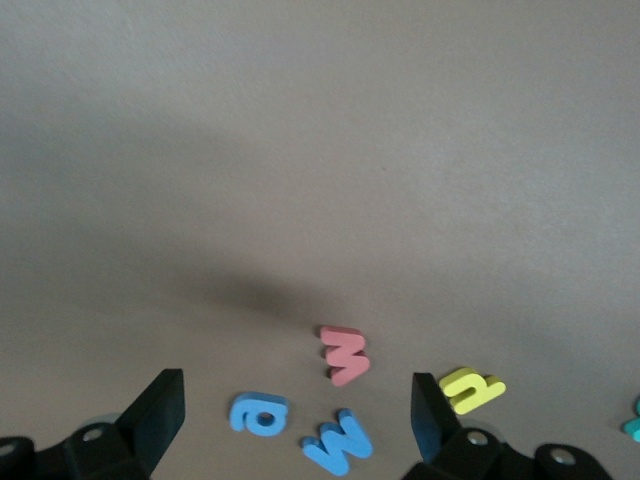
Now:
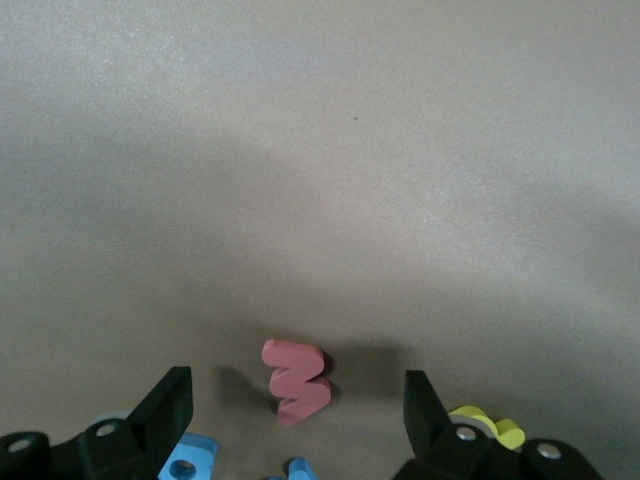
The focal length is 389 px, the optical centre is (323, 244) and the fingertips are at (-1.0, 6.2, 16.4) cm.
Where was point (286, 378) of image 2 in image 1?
[337, 352]
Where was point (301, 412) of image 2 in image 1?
[348, 376]
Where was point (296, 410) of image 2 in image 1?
[344, 375]
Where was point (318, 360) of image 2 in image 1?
[360, 339]
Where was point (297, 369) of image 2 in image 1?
[345, 346]
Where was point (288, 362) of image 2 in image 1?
[339, 341]
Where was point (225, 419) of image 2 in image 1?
[293, 382]
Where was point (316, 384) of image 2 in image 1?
[359, 356]
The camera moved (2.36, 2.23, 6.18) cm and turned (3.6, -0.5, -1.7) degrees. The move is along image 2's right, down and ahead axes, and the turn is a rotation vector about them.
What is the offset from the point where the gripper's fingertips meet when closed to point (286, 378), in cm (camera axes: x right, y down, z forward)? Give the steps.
Match in image 1: (337, 352)
Lens distortion: small
With the camera's turn undone = (337, 352) rotated by (-3.6, 0.5, 1.7) degrees = (337, 379)
Shift in x = 337 - 286 = 51 px
Pixels from centre = 337 - 323 = 14 px
Depth = (focal length · move right - pixels from centre · move ahead) / shift = (389 · 2.36 - 14 · 6.18) / 51 = (918.04 - 86.52) / 51 = 831.52 / 51 = 16.3 cm
Right of the camera = (x - centre x) · depth / focal length = (286 - 323) · 16.3 / 389 = -1.6 cm
Down from the camera = (y - centre y) · depth / focal length = (378 - 244) · 16.3 / 389 = 5.6 cm
From the fingertips = (right, down, depth) - fingertips = (-1.6, 5.6, 16.3) - (-1.0, 6.2, 16.4) = (-0.6, -0.6, -0.1) cm
Would closing now pinch that exact spot? yes
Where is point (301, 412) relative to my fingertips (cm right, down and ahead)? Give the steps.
Match in image 1: (348, 376)
Lens distortion: small
With the camera's turn undone = (348, 376) rotated by (-3.6, 0.5, 1.7) degrees = (348, 405)
Shift in x = 348 - 301 = 47 px
Pixels from centre = 348 - 323 = 25 px
Depth = (focal length · move right - pixels from centre · move ahead) / shift = (389 · 2.36 - 25 · 6.18) / 47 = (918.04 - 154.5) / 47 = 763.54 / 47 = 16.2 cm
Right of the camera = (x - centre x) · depth / focal length = (301 - 323) · 16.2 / 389 = -0.9 cm
Down from the camera = (y - centre y) · depth / focal length = (412 - 244) · 16.2 / 389 = 7.0 cm
From the fingertips = (right, down, depth) - fingertips = (-0.9, 7.0, 16.2) - (-1.0, 6.2, 16.4) = (0.1, 0.8, -0.2) cm
Would closing now pinch that exact spot? yes
